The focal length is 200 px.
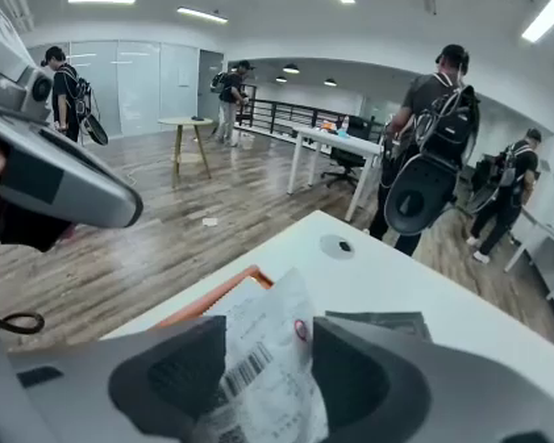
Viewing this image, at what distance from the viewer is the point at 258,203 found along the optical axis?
202.6 cm

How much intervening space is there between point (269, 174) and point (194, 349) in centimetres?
276.9

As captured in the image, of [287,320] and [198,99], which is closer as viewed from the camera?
[287,320]

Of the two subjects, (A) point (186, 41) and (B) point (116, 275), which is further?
(A) point (186, 41)

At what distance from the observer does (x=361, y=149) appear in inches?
64.67

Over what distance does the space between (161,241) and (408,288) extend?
4.957 ft

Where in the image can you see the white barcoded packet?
[267, 405]

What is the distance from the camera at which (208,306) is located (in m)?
0.129

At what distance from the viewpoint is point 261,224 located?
172.7 cm

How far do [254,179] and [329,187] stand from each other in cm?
102.5

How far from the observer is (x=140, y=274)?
42.17 inches

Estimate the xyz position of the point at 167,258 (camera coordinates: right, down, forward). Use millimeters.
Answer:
(-737, 253, 1228)

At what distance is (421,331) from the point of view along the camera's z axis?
4.78 inches

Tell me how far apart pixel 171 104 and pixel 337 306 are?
5883mm

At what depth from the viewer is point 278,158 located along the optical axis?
3.467 m

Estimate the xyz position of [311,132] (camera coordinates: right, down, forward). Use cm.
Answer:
(34.9, -89.9, 188.7)

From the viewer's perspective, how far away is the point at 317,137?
1832mm

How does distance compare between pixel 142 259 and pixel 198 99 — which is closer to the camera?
pixel 142 259
